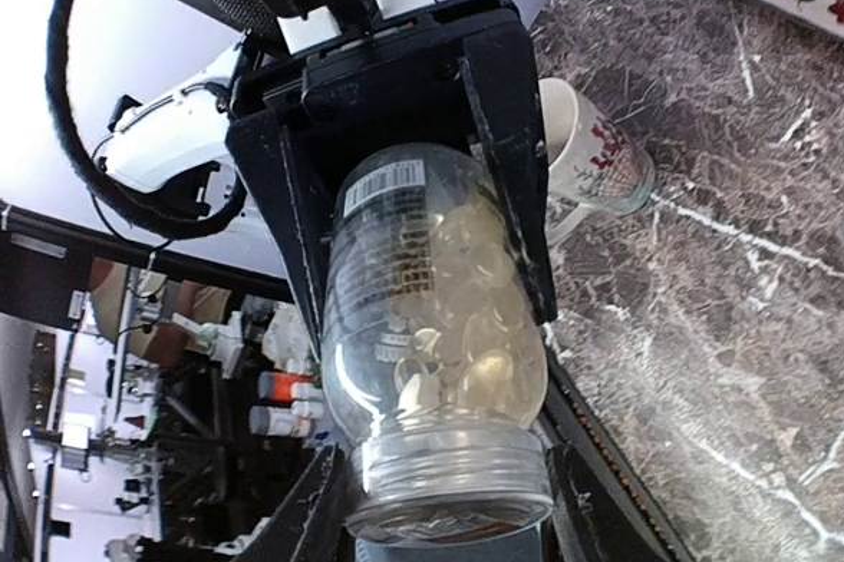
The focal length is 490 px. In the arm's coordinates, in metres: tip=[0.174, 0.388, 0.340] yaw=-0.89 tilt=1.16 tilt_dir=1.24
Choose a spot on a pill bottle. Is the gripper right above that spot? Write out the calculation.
Pill bottle: pixel (432, 377)
Where the gripper would land: (797, 410)
Offset right in the picture ≈ 0.012 m (measured parallel to the ground, though from here the point appears left of the landing spot)
Offset up in the picture ≈ 0.018 m
Picture right, in the arm's axes = (cos(yaw), sin(yaw)) = (cos(-0.89), sin(-0.89)) = (0.629, -0.777)
Picture up, in the arm's axes = (-sin(yaw), cos(yaw)) = (0.777, 0.629)
Move = offset right * picture right + offset up * picture up = 0.012 * (0.629, -0.777) + 0.018 * (0.777, 0.629) = (0.022, 0.002) m
Target = tip + move = (0.174, 0.388) + (0.022, 0.002) = (0.196, 0.390) m
Distance to move = sqrt(0.022^2 + 0.002^2) = 0.022 m
Lined up (within 0.02 m)? 0.022 >= 0.02, so no
